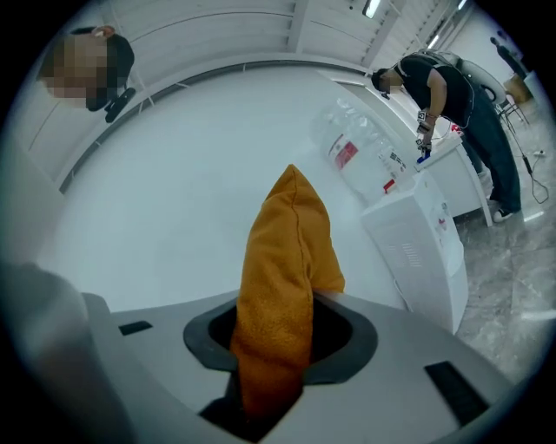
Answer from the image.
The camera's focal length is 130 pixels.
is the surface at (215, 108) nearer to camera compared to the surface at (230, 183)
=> No.
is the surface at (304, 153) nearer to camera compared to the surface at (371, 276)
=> No.
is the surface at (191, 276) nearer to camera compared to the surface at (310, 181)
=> Yes.
